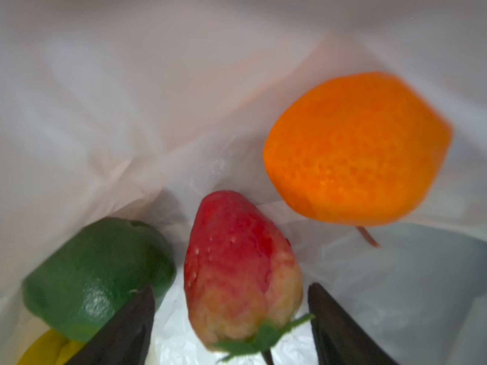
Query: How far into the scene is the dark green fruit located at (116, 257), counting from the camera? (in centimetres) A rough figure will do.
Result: Estimated at 11 cm.
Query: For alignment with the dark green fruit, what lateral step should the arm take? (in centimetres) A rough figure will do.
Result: Around 6 cm left.
